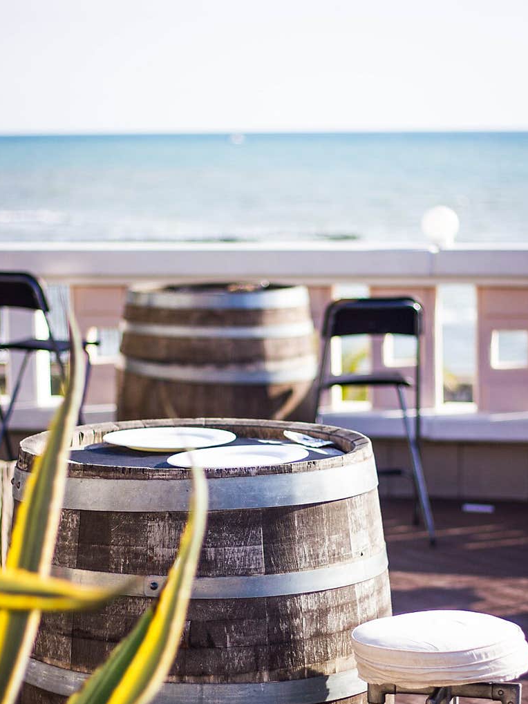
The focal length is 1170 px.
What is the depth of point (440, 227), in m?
5.918
